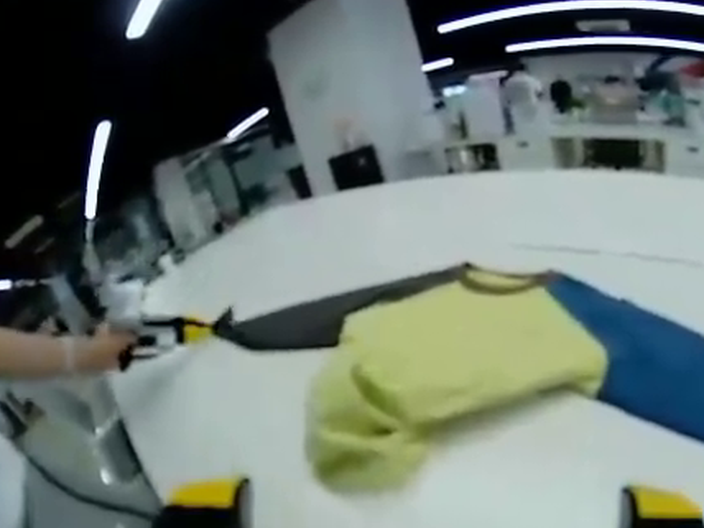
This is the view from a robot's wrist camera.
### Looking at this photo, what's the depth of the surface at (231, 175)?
5827 mm

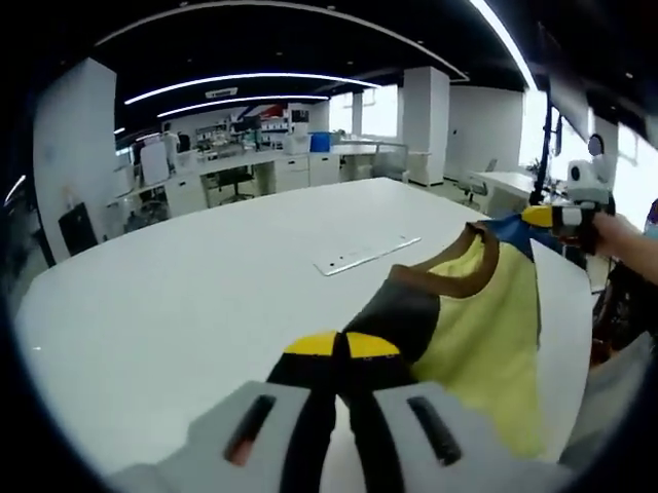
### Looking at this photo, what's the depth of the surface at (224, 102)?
4720 mm

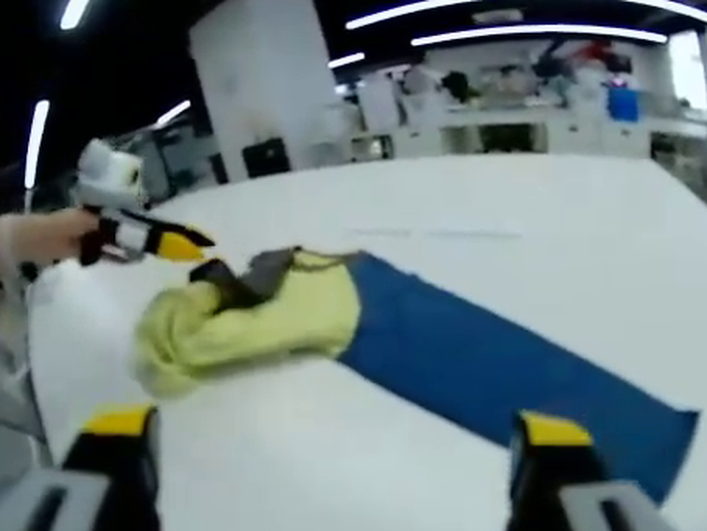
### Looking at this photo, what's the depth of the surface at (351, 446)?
209 mm

